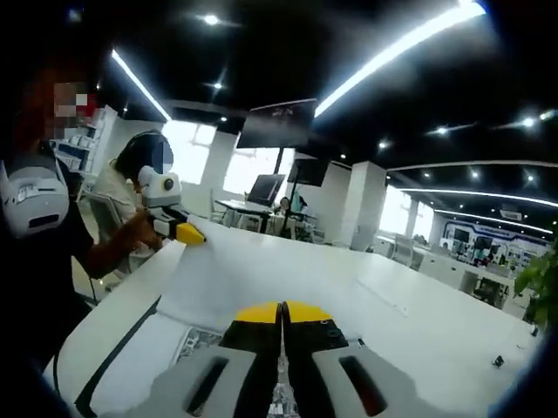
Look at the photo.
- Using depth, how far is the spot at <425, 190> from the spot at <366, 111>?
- 356 centimeters
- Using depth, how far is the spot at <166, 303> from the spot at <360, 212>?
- 463 centimeters
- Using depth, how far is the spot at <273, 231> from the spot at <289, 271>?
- 185 centimeters
